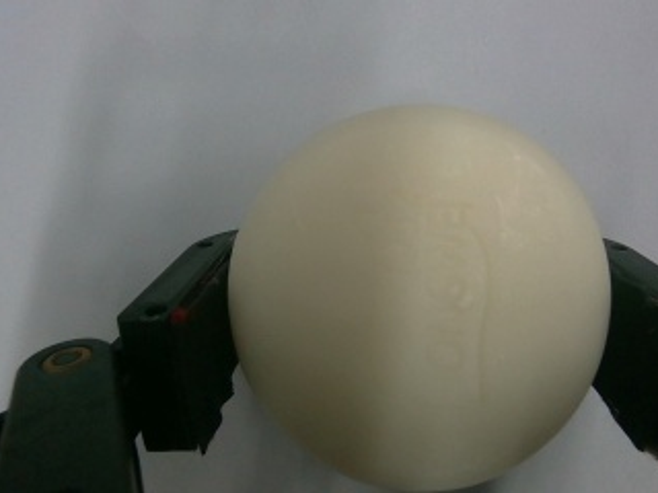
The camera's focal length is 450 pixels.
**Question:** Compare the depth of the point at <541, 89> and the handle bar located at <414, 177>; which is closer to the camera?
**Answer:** not in frame

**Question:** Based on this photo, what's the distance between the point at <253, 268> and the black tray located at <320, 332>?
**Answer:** black tray not visible

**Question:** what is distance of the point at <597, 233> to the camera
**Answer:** 6.9 centimetres

